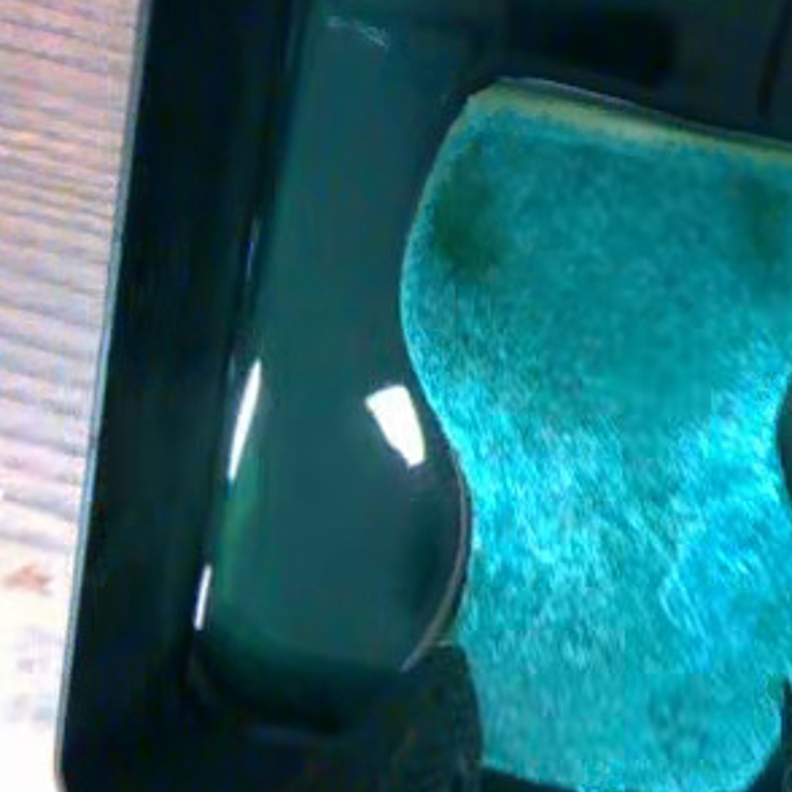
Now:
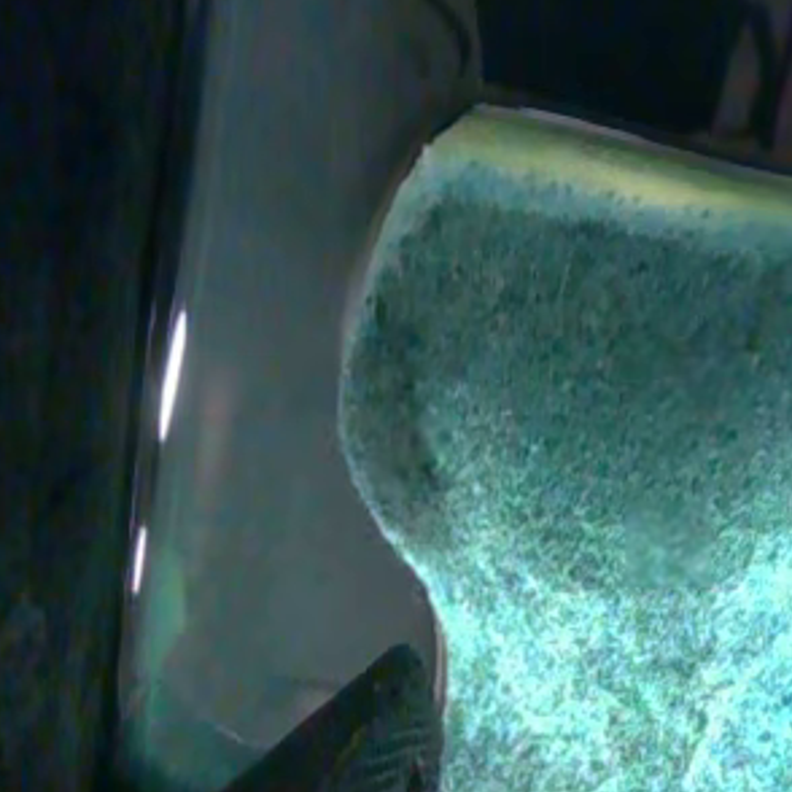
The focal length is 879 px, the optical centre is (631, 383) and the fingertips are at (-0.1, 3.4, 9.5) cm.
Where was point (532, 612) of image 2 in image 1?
[541, 459]
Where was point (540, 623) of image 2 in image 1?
[547, 468]
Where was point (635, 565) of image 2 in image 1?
[620, 409]
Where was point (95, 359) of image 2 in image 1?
[214, 266]
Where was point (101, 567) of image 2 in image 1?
[203, 438]
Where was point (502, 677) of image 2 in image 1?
[518, 522]
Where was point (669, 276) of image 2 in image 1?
[644, 184]
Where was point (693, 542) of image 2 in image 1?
[664, 391]
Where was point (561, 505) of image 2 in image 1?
[566, 362]
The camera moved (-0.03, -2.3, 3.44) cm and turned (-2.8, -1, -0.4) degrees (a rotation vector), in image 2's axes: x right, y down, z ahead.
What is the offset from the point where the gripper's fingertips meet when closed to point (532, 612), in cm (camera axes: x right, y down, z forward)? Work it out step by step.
Match in image 1: (541, 459)
Lens distortion: small
Corrected for the turn = (541, 459) rotated by (2.8, 1, 0.4) degrees = (556, 415)
Shift in y = 415 - 612 = -197 px
Pixels from centre = 415 - 383 = 32 px
Depth = (focal length · move down - pixels from centre · move ahead) / shift = (879 · (-2.3) - 32 · 3.44) / (-197) = (-2021.7 - 110.08) / (-197) = -2131.78 / (-197) = 10.8 cm
Right of the camera = (x - centre x) · depth / focal length = (532 - 631) · 10.8 / 879 = -1.2 cm
Down from the camera = (y - centre y) · depth / focal length = (612 - 383) · 10.8 / 879 = 2.8 cm
Offset = (right, down, depth) - fingertips = (-1.2, 2.8, 10.8) - (-0.1, 3.4, 9.5) = (-1.1, -0.6, 1.3) cm
Between the fingers? maybe
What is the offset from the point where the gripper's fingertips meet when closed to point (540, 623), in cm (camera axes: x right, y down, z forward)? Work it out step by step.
Match in image 1: (547, 468)
Lens distortion: small
Corrected for the turn = (547, 468) rotated by (2.8, 1, 0.4) degrees = (562, 424)
Shift in y = 424 - 623 = -199 px
Pixels from centre = 424 - 383 = 41 px
Depth = (focal length · move down - pixels from centre · move ahead) / shift = (879 · (-2.3) - 41 · 3.44) / (-199) = (-2021.7 - 141.04) / (-199) = -2162.74 / (-199) = 10.9 cm
Right of the camera = (x - centre x) · depth / focal length = (540 - 631) · 10.9 / 879 = -1.1 cm
Down from the camera = (y - centre y) · depth / focal length = (623 - 383) · 10.9 / 879 = 3.0 cm
Offset = (right, down, depth) - fingertips = (-1.1, 3.0, 10.9) - (-0.1, 3.4, 9.5) = (-1.0, -0.4, 1.4) cm
Between the fingers? maybe
